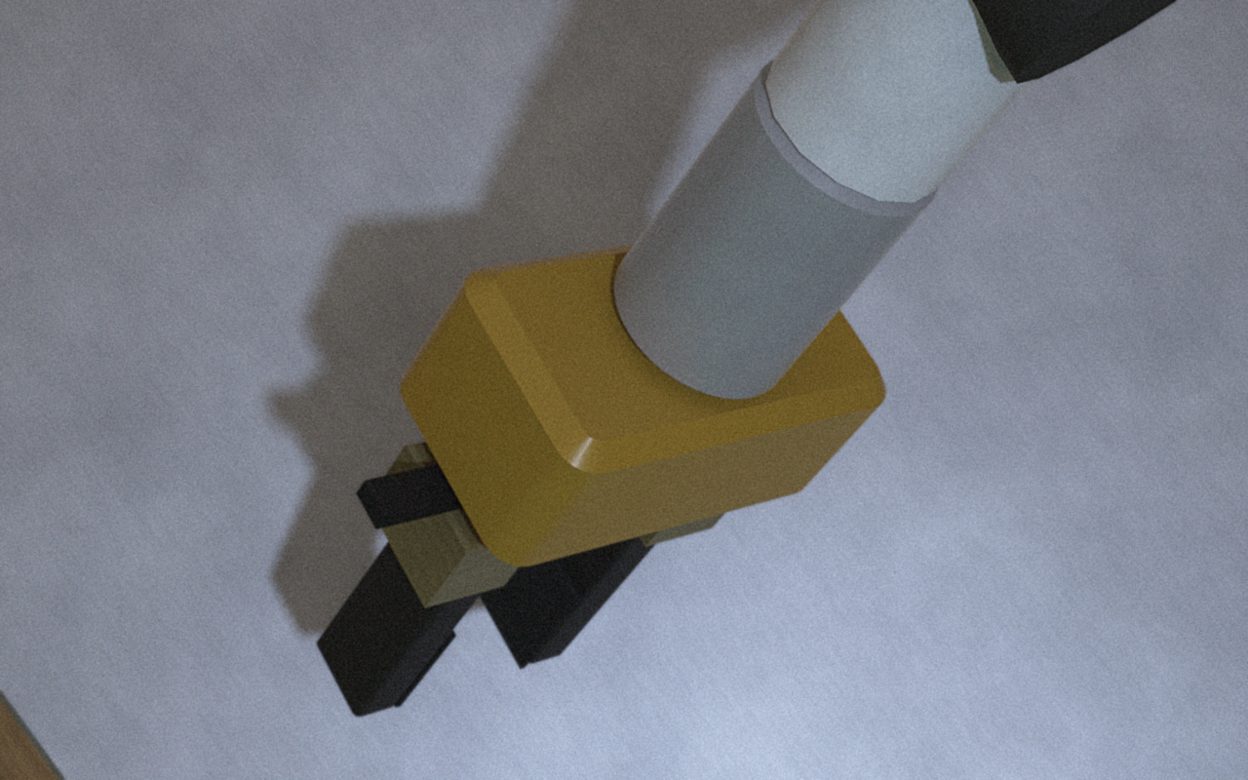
Camera distance of pixel 299,662? Give it in cm. Tell me briefly. -> Roughly 68.6 centimetres from the viewpoint.
Find the depth of pixel 988,465. Give it in cm. Answer in a sentence. -> Pixel 988,465 sits about 70.7 centimetres away.
Which is the closer of the two, pixel 760,398 or pixel 851,63? Answer in a sentence. -> I'd say pixel 851,63.
Give the depth of pixel 1002,485 relative to the camera. Give it in cm. Answer in a sentence. -> I'd estimate 70.7 centimetres.
Pixel 482,318 is how far from the camera? Give it in cm. Tell me briefly. -> 46.5 centimetres or so.
Pixel 708,368: less than 30 centimetres from camera? Answer yes or no. -> no
Distance between pixel 988,465 and pixel 851,63 please
Give it in cm. Tell me briefly. -> ~31.3 centimetres
